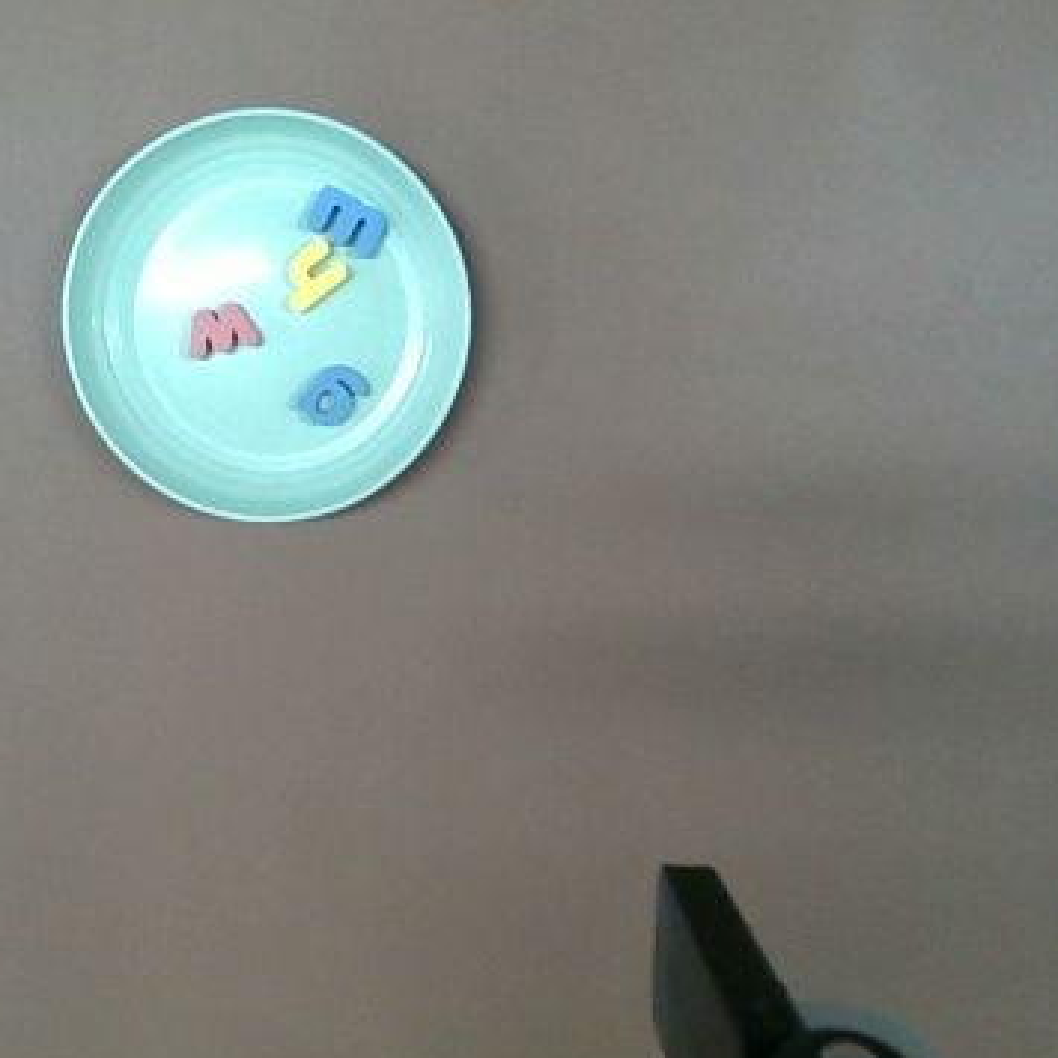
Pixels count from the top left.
As far as I can tell, the round mint green plate is 0.583 metres from the camera.
The width of the round mint green plate is 0.199 metres.
